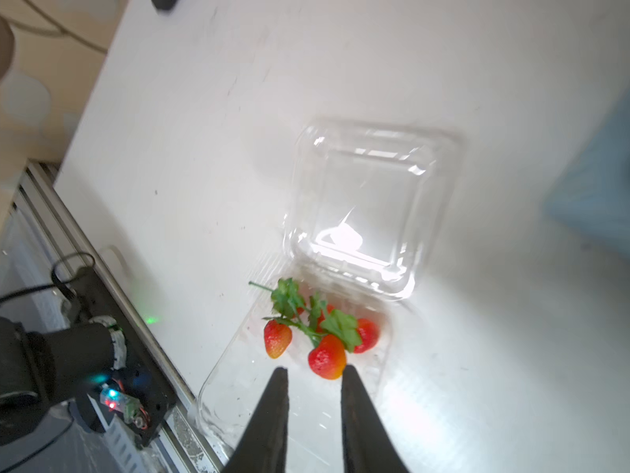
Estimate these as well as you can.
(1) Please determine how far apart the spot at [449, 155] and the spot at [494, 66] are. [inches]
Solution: 2.2
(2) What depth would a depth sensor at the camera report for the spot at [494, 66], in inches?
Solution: 6.7
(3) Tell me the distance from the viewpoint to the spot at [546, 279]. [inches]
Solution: 6.2
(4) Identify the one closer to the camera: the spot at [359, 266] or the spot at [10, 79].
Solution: spot at [359, 266]
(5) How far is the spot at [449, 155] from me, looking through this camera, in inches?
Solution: 7.0
